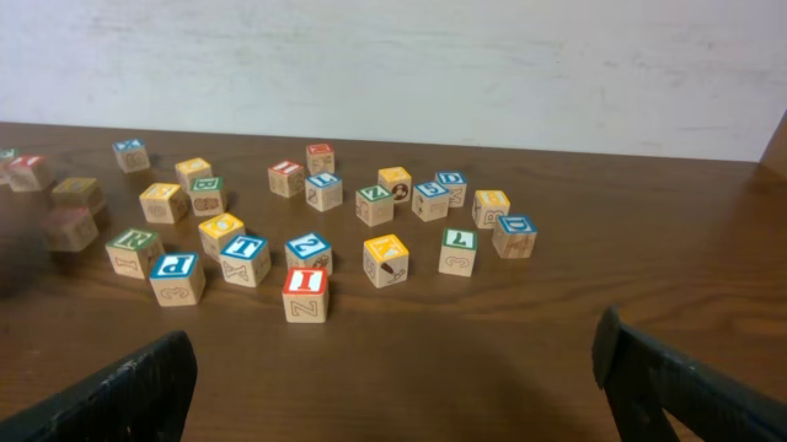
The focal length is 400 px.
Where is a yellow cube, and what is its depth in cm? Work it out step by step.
Position in the image: (223, 227)
Opposite edges: (204, 247), (234, 217)
Size in pixels = sqrt((234 - 204)^2 + (247 - 217)^2) = 42 px
Physical size: about 3.6 cm
Depth = focal length * physical size / size in pixels = 400 * 3.6 / 42 = 34.3 cm
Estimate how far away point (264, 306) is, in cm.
31.7
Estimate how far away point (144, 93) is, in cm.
58.3
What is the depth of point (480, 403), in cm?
25.4
